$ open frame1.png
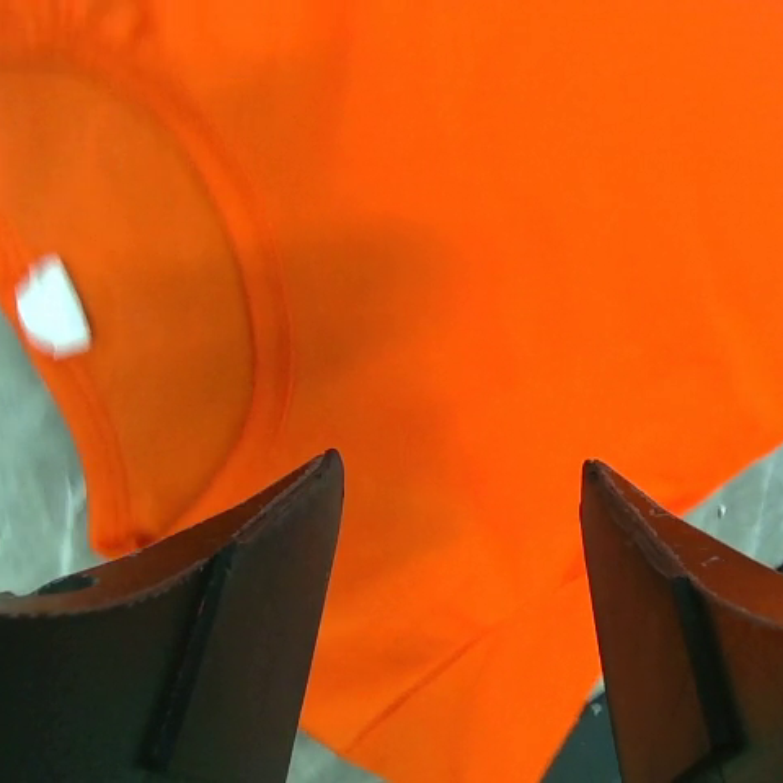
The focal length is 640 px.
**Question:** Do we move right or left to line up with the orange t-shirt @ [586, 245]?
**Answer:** Right.

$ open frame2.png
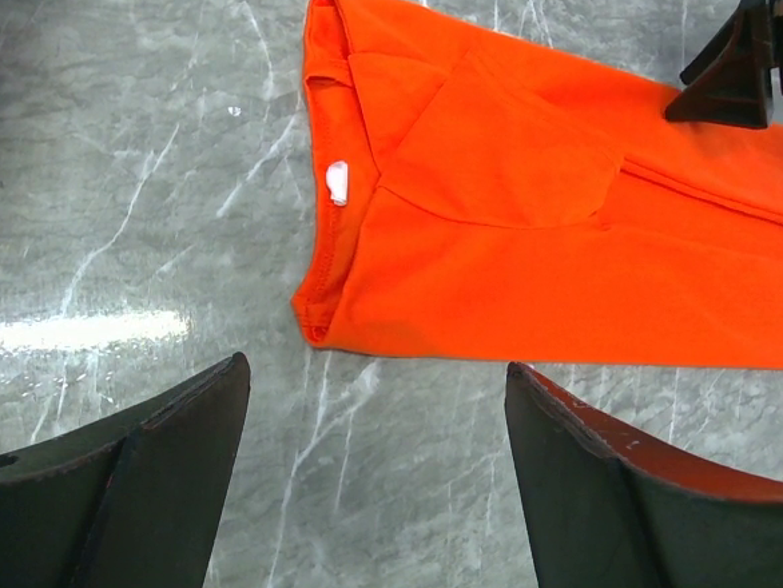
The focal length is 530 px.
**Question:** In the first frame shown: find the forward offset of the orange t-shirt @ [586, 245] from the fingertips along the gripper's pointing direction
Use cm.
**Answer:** 18.1 centimeters.

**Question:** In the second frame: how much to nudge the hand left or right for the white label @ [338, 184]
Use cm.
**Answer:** 3.2 centimeters left.

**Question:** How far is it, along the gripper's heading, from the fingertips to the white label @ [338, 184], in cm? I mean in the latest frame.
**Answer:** 18.3 centimeters.

